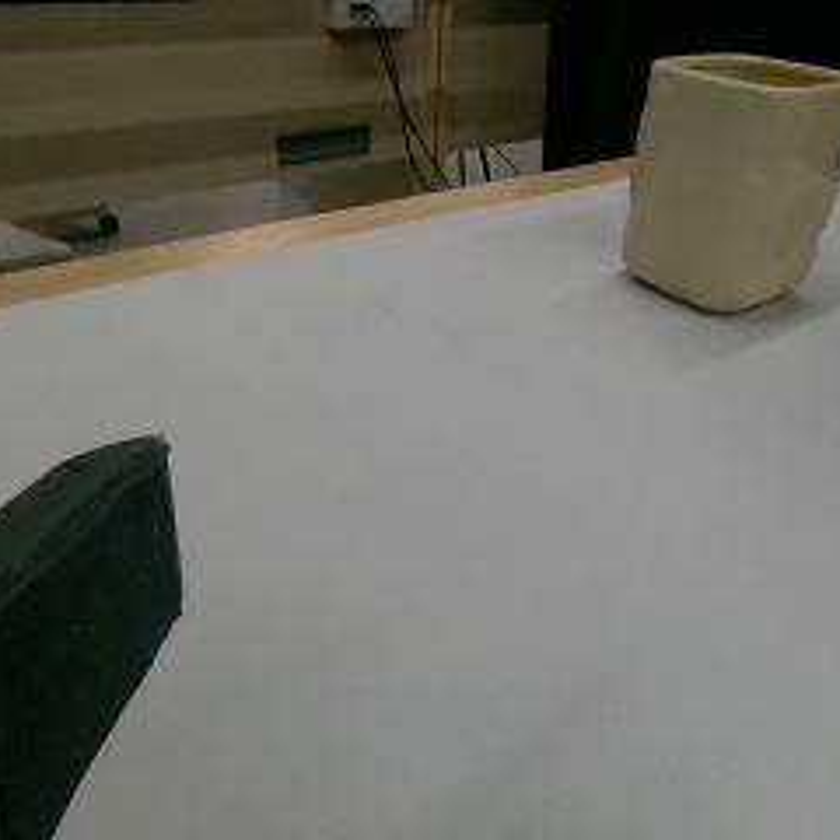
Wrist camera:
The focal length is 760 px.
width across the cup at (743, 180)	3.9 in
